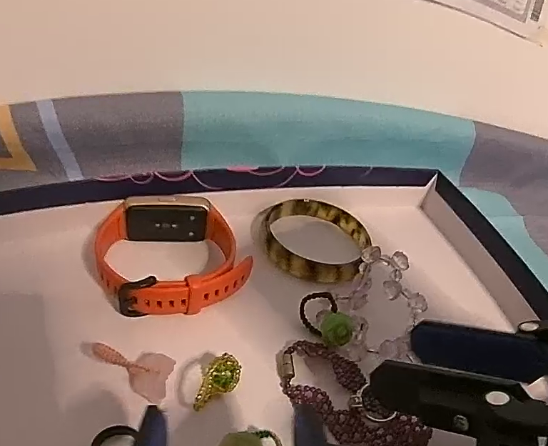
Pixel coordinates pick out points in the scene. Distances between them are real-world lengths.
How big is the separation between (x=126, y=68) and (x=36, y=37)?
0.211 ft

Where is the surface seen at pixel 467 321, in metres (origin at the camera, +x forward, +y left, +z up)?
(0.218, -0.106, -0.049)

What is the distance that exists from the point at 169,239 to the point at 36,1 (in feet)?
0.57

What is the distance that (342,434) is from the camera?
0.500ft

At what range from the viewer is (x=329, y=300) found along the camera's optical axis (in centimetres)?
20.3

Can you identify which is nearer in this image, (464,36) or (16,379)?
(16,379)

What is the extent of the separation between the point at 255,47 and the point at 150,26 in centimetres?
7.1

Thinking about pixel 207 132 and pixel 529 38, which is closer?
pixel 207 132

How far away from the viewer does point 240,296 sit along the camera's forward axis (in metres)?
0.20

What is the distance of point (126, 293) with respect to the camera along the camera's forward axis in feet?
0.56

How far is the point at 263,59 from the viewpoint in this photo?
292 millimetres

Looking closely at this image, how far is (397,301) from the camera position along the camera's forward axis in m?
0.22

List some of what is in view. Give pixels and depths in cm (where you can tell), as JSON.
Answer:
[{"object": "pink ring", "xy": [139, 364]}, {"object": "purple beaded bracelet", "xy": [338, 402]}, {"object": "orange watch", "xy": [168, 266], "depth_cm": 20.6}, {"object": "tortoiseshell bangle", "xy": [313, 246]}, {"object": "gold-green ring", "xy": [215, 380]}]

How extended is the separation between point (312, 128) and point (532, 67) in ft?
0.82

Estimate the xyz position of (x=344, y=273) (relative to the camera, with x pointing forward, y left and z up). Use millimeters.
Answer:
(216, -35, -24)

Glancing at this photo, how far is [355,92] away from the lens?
327 mm

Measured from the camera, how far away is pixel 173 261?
0.21 metres
